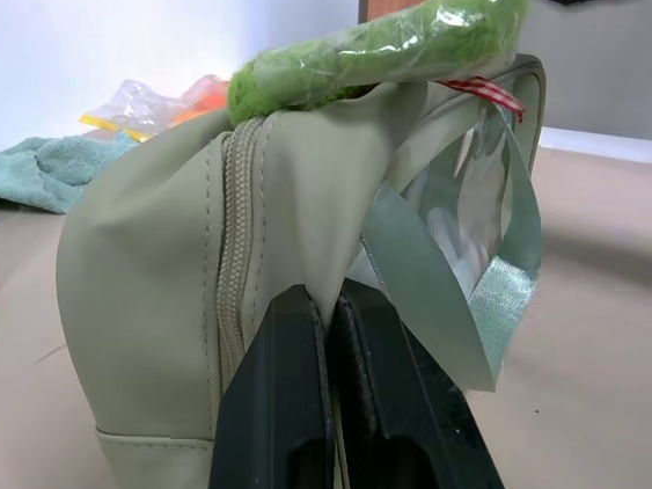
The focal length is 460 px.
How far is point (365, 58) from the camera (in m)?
0.101
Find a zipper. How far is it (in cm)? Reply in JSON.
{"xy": [236, 248], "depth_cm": 10.7}
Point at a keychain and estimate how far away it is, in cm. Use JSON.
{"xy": [373, 52], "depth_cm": 10.0}
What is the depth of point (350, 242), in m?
0.091
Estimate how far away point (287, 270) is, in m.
0.103
